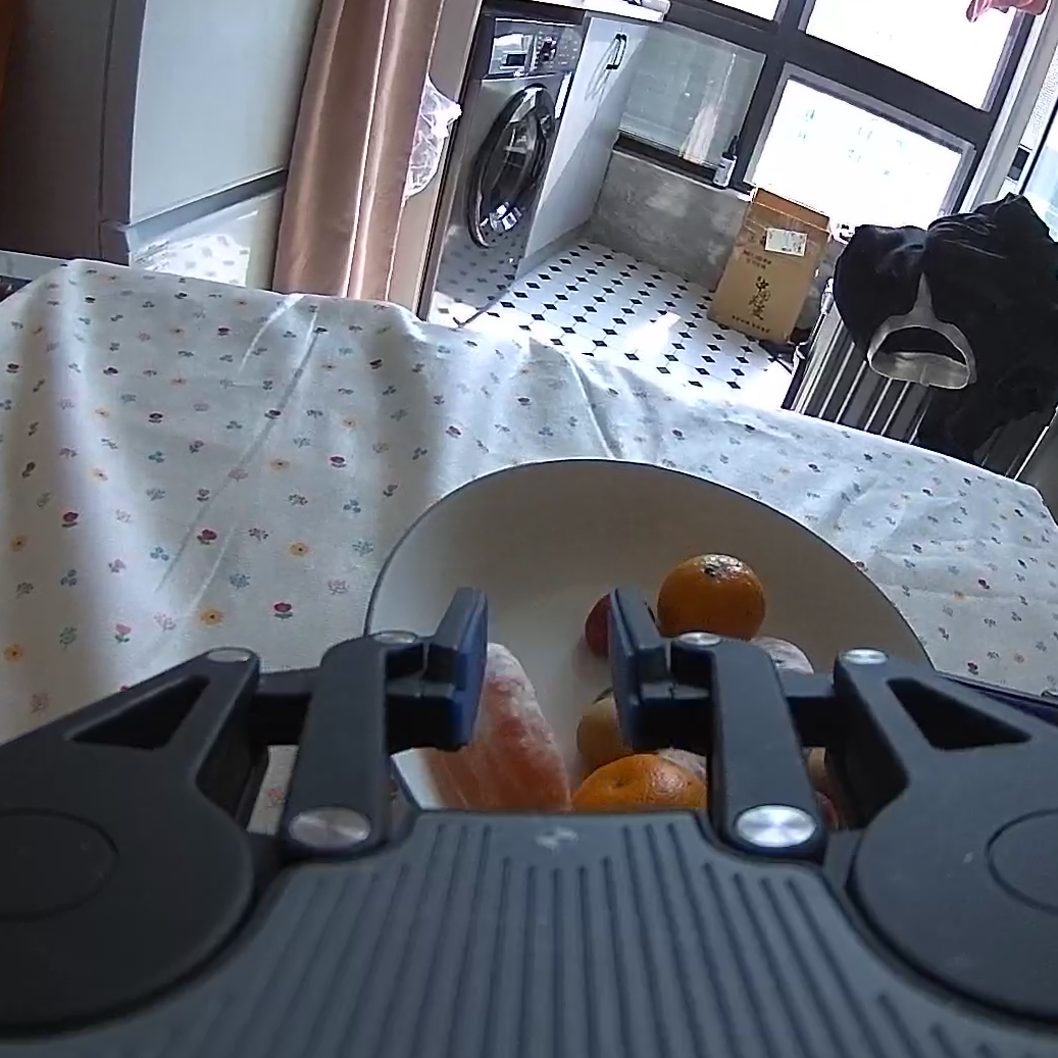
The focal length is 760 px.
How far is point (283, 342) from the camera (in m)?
0.39
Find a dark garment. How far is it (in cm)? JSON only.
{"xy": [989, 262], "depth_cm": 102.7}
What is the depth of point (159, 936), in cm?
4.2
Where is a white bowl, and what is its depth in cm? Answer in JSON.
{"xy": [552, 535], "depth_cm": 28.7}
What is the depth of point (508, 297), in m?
2.21
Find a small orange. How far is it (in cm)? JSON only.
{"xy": [716, 594], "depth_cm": 26.6}
